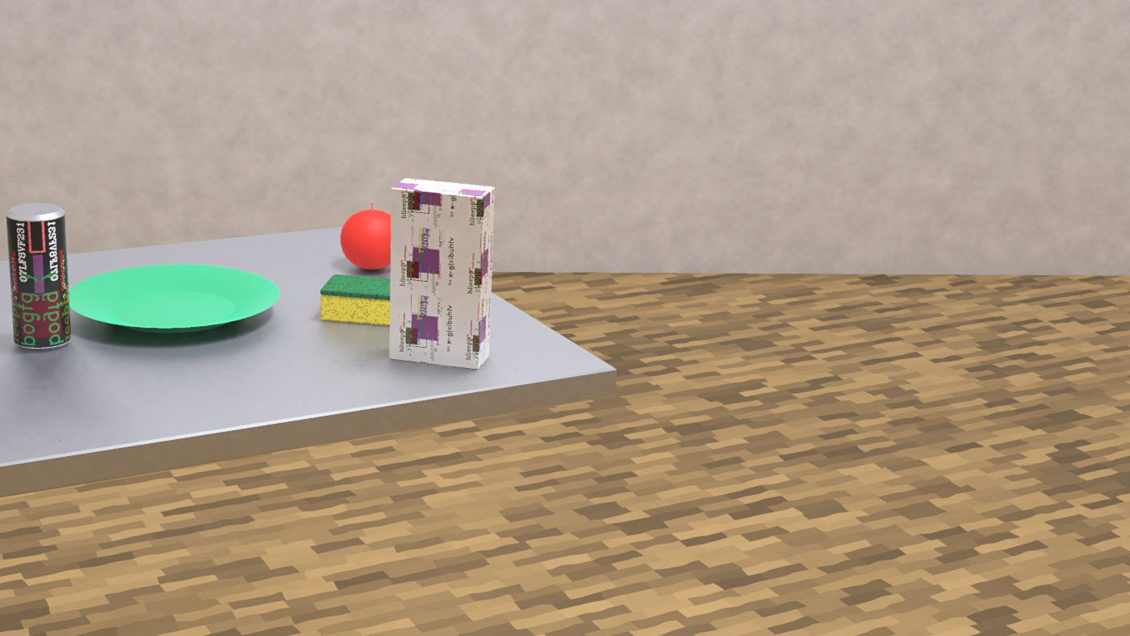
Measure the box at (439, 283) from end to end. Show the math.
Physical span ≈ 17.6 cm
Endpoints: (437, 364), (443, 182)
Span in pixels = sqrt((443 - 437)^2 + (364 - 182)^2) = 182 px
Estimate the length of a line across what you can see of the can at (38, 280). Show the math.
Physical span ≈ 14.0 cm
Endpoints: (35, 204), (42, 350)
Span in pixels = sqrt((42 - 35)^2 + (350 - 204)^2) = 146 px
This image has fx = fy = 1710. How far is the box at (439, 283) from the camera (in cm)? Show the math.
Depth = focal length * physical span / span in pixels = 1710 * 17.6 / 182 = 165.4 cm
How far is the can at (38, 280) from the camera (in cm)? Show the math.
Depth = focal length * physical span / span in pixels = 1710 * 14.0 / 146 = 164.0 cm
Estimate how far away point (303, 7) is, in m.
4.143
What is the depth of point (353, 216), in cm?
191.1
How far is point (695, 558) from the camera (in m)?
2.893
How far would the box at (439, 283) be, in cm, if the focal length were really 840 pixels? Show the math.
Depth = focal length * physical span / span in pixels = 840 * 17.6 / 182 = 81.2 cm
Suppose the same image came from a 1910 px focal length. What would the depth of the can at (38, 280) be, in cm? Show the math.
Depth = focal length * physical span / span in pixels = 1910 * 14.0 / 146 = 183.2 cm
